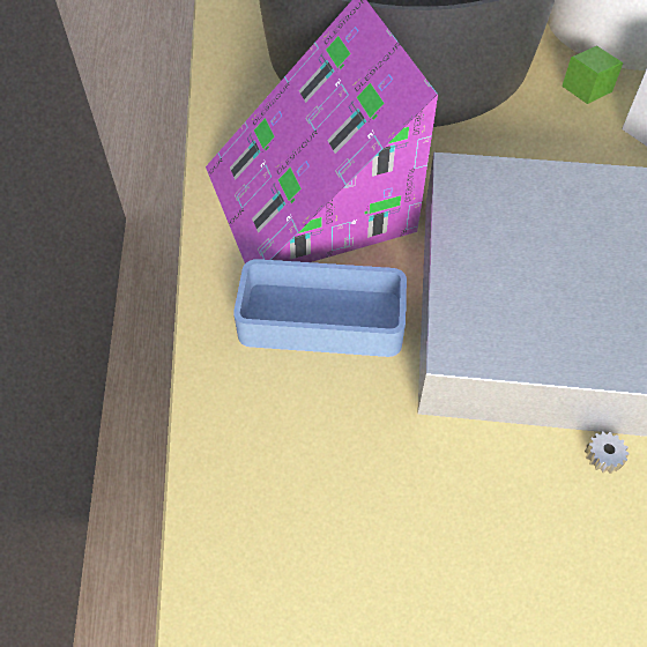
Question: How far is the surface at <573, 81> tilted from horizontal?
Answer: approximately 90 deg

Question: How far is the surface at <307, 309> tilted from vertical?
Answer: approximately 90 deg

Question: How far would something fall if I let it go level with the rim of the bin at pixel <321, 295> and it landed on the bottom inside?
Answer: approximately 0.021 metres

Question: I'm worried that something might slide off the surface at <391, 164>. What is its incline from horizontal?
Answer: approximately 90 deg

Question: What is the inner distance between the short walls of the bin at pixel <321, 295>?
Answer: approximately 0.097 metres

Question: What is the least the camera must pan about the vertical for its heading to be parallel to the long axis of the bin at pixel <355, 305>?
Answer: approximately 85 deg

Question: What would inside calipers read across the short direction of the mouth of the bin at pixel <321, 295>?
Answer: approximately 0.044 metres

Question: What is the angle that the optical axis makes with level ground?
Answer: approximately 54 deg

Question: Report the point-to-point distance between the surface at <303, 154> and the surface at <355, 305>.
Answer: approximately 0.108 metres

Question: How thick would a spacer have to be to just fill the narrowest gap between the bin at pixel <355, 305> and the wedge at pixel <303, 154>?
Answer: approximately 0.005 metres

